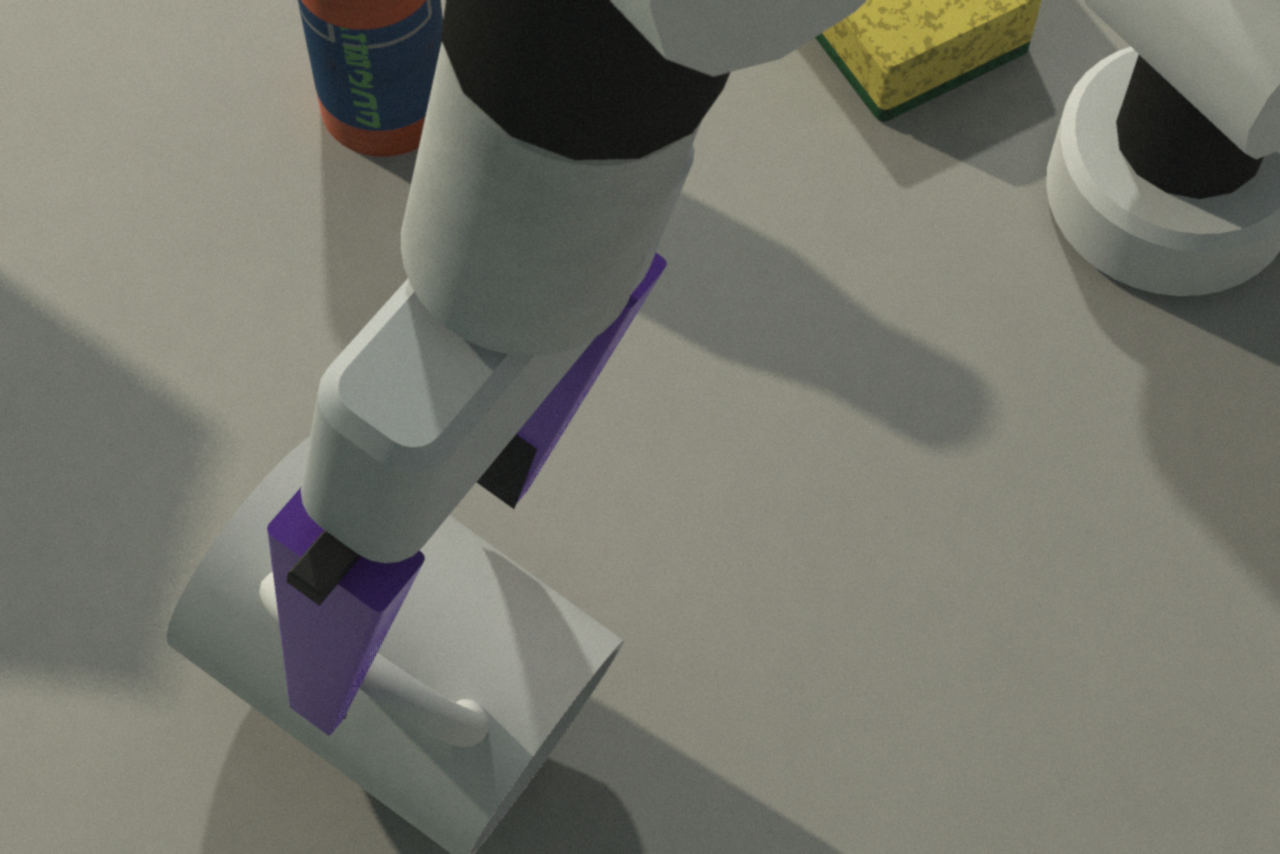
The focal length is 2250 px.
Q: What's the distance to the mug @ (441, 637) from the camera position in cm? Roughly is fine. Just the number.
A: 58
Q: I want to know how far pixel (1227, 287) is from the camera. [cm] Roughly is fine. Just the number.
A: 73
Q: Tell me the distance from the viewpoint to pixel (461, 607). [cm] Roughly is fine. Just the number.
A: 59
